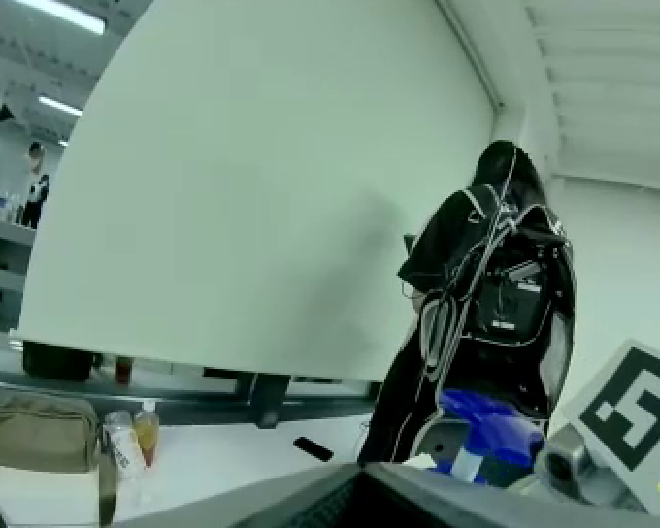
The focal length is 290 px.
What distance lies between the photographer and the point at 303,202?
93.7 centimetres

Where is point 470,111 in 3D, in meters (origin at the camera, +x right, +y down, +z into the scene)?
(0.786, -0.910, 1.530)

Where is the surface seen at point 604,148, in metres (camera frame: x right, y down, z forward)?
(2.232, -1.079, 1.827)

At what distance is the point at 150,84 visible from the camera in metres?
0.613

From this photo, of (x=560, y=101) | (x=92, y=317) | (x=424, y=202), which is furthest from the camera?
(x=560, y=101)

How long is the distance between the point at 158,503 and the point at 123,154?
0.794 m

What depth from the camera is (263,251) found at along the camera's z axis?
2.840 feet

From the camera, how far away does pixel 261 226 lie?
0.852 meters

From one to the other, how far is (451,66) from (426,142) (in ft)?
1.703

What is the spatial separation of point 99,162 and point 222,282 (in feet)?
1.394

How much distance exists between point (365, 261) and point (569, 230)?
212.4 centimetres

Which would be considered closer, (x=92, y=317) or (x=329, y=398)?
(x=92, y=317)

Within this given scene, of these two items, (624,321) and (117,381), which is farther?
(624,321)

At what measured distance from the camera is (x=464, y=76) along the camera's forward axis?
145.4 centimetres

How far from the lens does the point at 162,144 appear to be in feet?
2.153

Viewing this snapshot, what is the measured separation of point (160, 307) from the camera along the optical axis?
0.692 metres

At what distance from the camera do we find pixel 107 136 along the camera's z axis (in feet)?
1.887

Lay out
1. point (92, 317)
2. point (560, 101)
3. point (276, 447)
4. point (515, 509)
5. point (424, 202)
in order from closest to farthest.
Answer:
point (515, 509), point (92, 317), point (276, 447), point (424, 202), point (560, 101)

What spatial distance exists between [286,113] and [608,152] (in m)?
2.670

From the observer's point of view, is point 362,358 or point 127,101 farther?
point 362,358

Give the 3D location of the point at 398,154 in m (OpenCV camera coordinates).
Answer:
(0.278, -0.462, 1.185)

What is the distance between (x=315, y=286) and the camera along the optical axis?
39.58 inches

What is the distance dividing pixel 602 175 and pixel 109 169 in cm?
308.9
